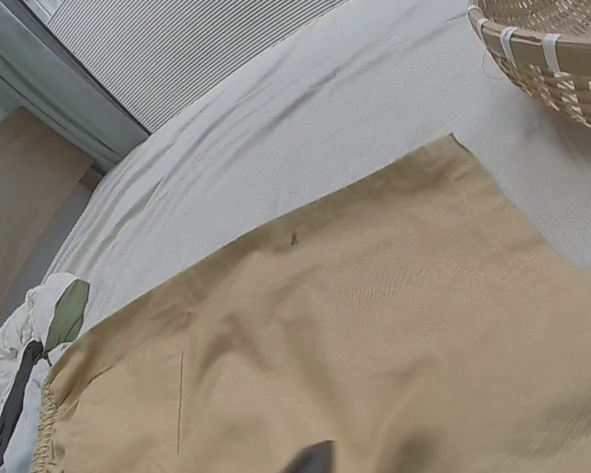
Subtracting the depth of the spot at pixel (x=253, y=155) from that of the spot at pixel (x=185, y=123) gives 53.0 cm.
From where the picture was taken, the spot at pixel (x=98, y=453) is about 23.6 cm away.
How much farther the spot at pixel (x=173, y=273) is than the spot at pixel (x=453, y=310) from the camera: 24.2 cm.
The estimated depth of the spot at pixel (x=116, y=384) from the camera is 28.7 cm.
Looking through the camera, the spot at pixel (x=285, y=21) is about 111.0 cm away.
